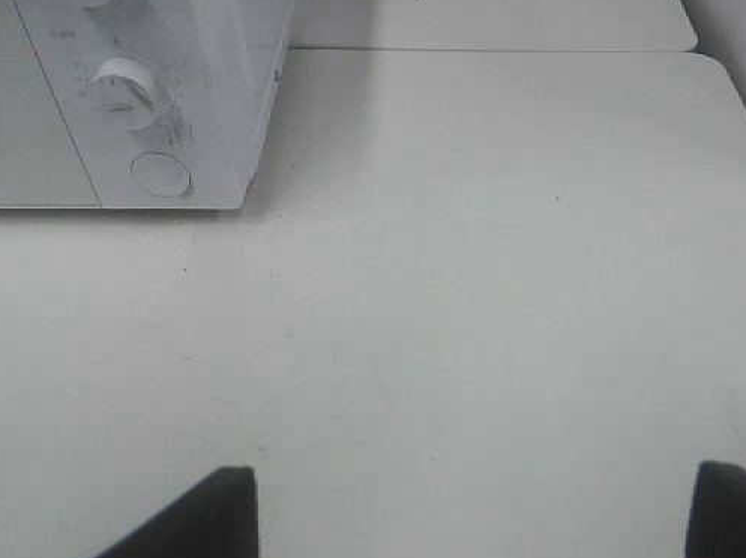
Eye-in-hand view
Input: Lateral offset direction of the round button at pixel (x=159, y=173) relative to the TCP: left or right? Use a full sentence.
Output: From the hand's current position, the round button at pixel (x=159, y=173) is to the left.
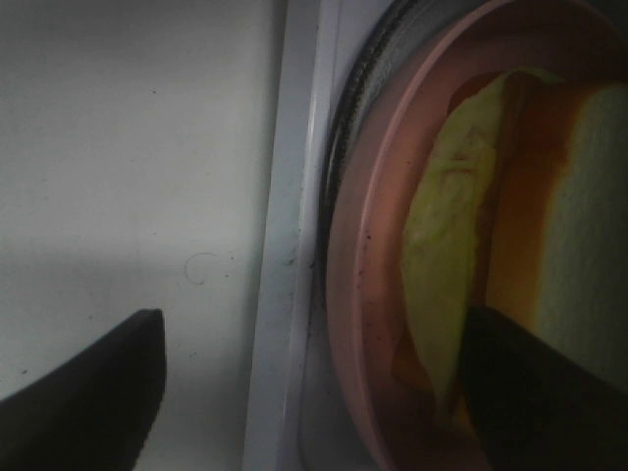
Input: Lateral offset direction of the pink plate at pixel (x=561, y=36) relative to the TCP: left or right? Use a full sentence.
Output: From the hand's current position, the pink plate at pixel (x=561, y=36) is to the right.
